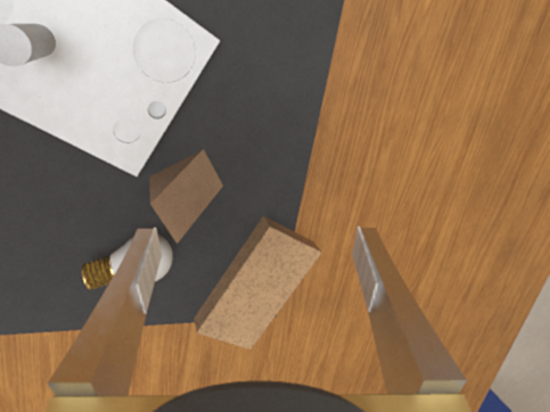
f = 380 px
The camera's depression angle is 59 deg.
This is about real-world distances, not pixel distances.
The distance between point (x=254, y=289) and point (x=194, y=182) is 0.138m.
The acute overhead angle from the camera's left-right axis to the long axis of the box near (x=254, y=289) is 55 deg.
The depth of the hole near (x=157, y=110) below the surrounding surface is 0.010m.
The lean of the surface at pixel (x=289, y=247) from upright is 90 deg.
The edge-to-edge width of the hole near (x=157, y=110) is 0.015m.
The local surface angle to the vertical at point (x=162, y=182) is 1 deg.
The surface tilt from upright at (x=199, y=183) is 43 deg.
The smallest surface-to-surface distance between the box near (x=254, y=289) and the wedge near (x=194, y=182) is 0.056m.
